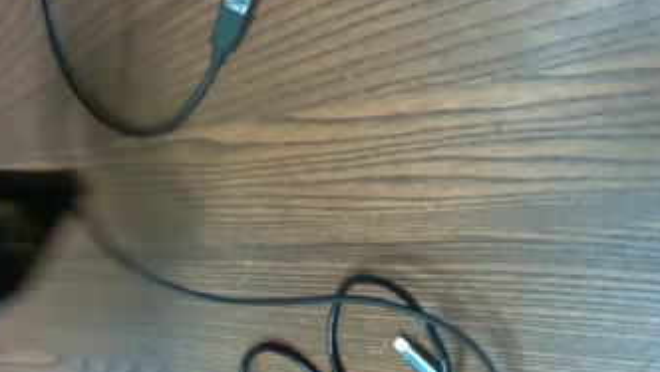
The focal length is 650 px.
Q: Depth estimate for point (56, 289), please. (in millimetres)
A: Estimated at 523 mm.
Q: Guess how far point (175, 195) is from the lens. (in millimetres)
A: I'd estimate 413 mm.
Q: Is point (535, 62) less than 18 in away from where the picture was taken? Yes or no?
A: yes
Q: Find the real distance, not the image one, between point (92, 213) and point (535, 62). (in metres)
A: 0.33 m or so.
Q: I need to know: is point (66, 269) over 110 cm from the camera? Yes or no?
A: no
